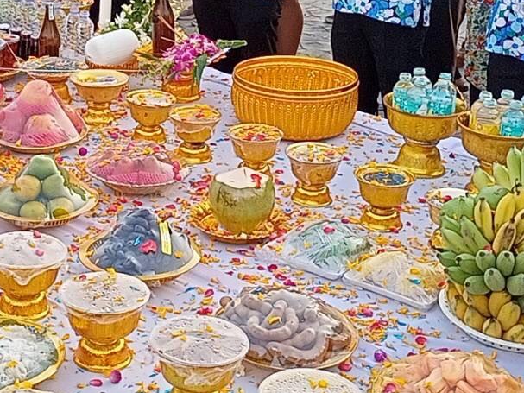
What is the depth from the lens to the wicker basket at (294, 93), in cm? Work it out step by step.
Edge pixels: (231, 96), (358, 97)
True size across the line of sight ~ 34.7 cm
Size in pixels = sqrt((358 - 231)**2 + (97 - 96)**2) = 127 px
Focal length ~ 990 px
Depth = focal length * true size / size in pixels = 990 * 34.7 / 127 = 270.5 cm
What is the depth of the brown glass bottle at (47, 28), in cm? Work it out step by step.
Edge pixels: (48, 5), (48, 56)
True size across the line of sight ~ 16.6 cm
Size in pixels = 56 - 5 = 51 px
Depth = focal length * true size / size in pixels = 990 * 16.6 / 51 = 322.2 cm
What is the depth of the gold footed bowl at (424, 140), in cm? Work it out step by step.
Edge pixels: (385, 96), (442, 175)
True size across the line of sight ~ 24.8 cm
Size in pixels = sqrt((442 - 385)**2 + (175 - 96)**2) = 97 px
Depth = focal length * true size / size in pixels = 990 * 24.8 / 97 = 253.1 cm
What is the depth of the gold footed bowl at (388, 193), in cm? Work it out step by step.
Edge pixels: (383, 163), (383, 230)
True size across the line of sight ~ 15.3 cm
Size in pixels = 230 - 163 = 67 px
Depth = focal length * true size / size in pixels = 990 * 15.3 / 67 = 226.1 cm
